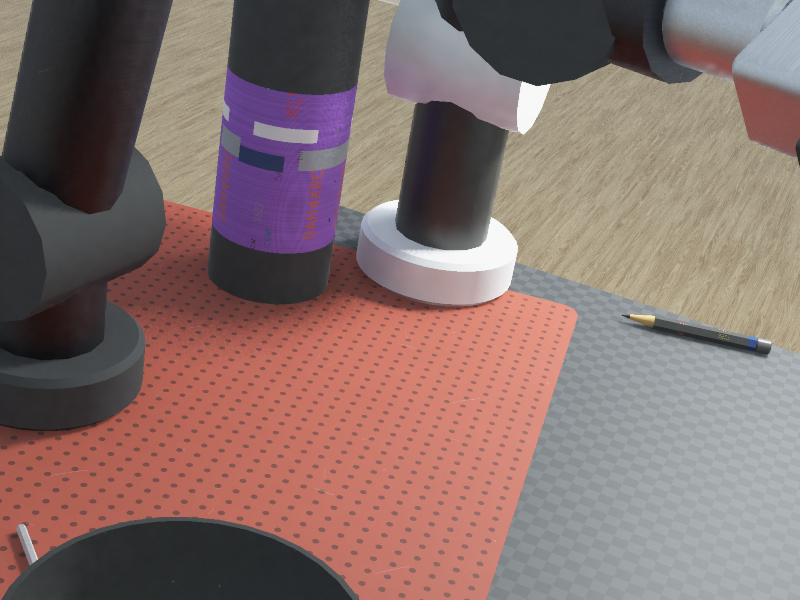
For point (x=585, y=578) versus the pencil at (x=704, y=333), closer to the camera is point (x=585, y=578).
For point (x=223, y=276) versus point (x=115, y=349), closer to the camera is point (x=115, y=349).
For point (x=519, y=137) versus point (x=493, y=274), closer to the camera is point (x=493, y=274).
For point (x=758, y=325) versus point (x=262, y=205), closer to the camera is point (x=262, y=205).
